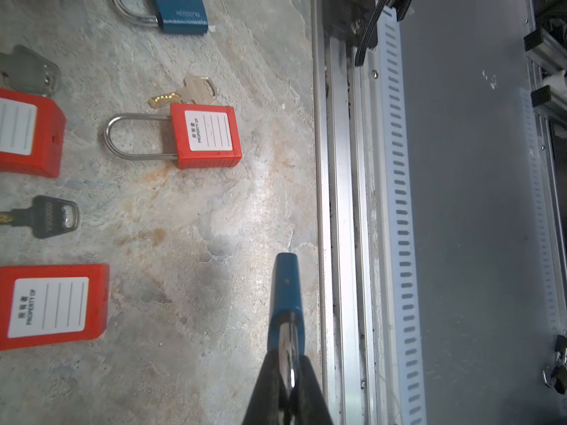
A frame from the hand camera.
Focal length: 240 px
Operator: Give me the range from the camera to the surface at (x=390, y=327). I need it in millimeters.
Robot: about 246 mm
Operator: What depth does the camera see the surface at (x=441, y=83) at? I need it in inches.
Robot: about 13.9 in
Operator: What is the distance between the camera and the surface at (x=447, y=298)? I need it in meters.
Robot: about 0.293 m
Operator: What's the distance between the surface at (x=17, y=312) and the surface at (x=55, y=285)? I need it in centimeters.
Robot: about 1.8 cm
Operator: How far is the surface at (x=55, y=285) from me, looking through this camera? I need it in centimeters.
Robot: about 12.5 cm
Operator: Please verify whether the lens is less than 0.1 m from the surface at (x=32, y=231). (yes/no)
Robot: no
